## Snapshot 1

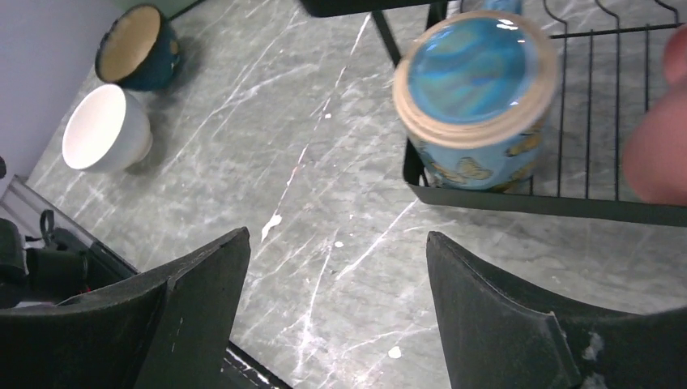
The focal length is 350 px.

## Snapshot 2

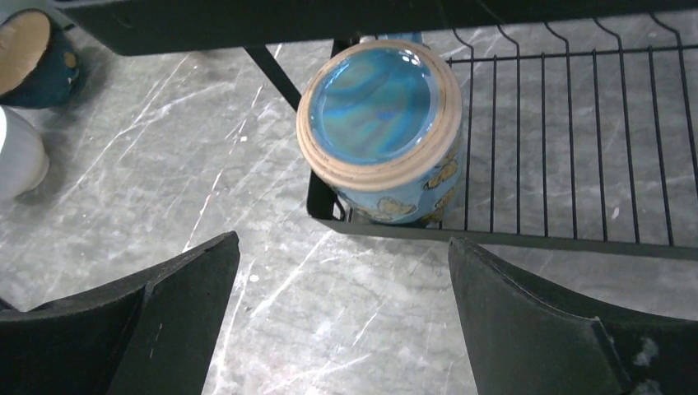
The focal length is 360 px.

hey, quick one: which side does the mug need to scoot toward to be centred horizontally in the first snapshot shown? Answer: right
